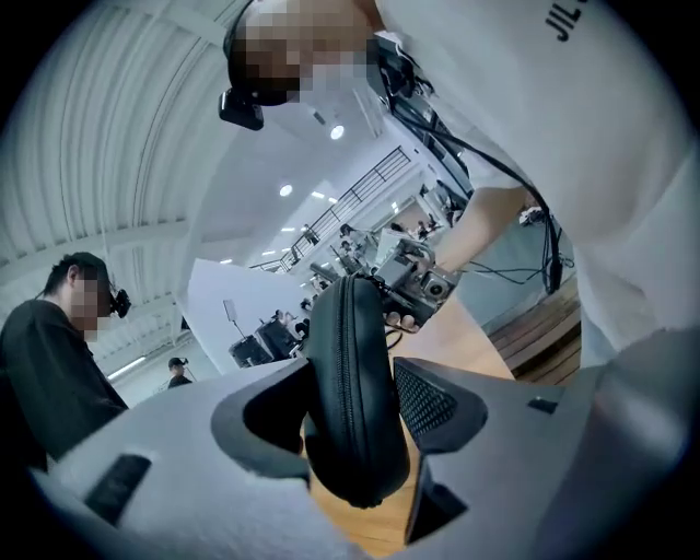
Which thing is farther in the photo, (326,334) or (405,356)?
(405,356)

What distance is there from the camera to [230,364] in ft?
8.381

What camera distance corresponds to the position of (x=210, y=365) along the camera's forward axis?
2502 mm

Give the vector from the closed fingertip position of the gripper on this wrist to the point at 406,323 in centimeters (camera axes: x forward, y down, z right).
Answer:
(9.8, 0.4, 6.6)

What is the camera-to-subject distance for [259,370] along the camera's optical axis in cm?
8.1

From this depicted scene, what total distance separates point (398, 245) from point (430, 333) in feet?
1.648

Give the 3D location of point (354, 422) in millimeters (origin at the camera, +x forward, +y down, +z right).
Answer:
(70, 74, 2)

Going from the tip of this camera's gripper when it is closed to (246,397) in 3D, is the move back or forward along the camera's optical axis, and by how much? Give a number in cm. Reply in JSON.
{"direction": "back", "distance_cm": 5.4}

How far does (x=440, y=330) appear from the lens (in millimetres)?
569

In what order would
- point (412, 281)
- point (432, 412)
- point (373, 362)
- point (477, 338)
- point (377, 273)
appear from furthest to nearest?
point (477, 338), point (412, 281), point (377, 273), point (373, 362), point (432, 412)

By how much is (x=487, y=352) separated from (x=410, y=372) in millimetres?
430

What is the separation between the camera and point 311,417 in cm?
8.4

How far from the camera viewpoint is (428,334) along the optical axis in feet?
1.979

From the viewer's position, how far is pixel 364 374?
0.091 meters

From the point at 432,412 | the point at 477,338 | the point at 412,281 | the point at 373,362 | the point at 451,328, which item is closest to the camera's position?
the point at 432,412

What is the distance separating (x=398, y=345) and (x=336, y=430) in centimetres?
68.1

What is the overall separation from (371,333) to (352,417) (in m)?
0.051

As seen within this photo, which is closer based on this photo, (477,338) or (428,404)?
(428,404)

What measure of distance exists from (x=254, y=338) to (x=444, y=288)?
3736 millimetres

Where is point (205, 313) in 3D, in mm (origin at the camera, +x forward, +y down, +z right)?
(2582, 664, -2834)

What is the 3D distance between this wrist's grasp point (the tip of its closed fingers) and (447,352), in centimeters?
48.1

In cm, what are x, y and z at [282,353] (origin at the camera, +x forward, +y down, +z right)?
(344.6, 170.7, -154.8)

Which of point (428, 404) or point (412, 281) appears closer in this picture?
point (428, 404)

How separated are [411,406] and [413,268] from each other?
7.56 inches

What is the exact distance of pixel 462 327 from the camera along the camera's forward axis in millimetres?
493

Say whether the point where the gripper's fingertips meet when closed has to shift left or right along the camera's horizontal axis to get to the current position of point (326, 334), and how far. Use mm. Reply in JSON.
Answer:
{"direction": "left", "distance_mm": 24}

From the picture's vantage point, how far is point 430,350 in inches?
20.26
